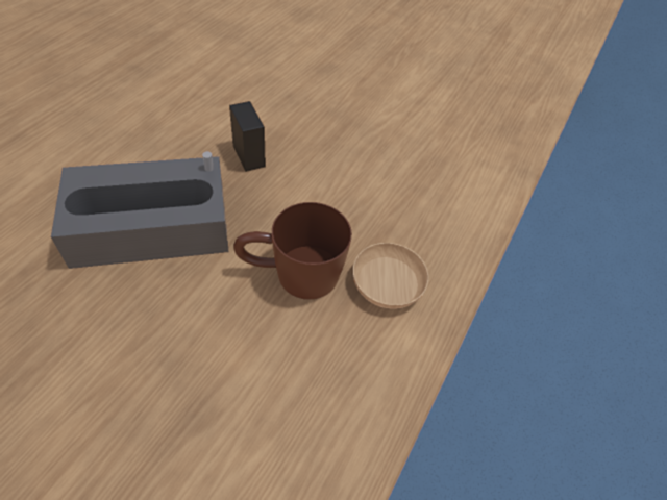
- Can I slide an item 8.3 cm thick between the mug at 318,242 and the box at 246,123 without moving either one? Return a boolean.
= true
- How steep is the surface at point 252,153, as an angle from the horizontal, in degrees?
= 90
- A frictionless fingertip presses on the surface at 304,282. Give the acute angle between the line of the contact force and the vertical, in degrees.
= 85
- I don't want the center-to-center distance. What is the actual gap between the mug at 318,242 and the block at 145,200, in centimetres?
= 2.1
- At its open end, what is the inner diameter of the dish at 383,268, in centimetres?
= 7.0
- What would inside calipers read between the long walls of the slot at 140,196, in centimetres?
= 3.5
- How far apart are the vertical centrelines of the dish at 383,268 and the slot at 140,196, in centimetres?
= 24.4
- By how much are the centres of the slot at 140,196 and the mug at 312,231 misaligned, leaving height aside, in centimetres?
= 16.7
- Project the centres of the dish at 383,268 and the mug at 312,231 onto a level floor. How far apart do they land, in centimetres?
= 7.8
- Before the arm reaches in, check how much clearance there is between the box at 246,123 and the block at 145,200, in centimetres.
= 3.5
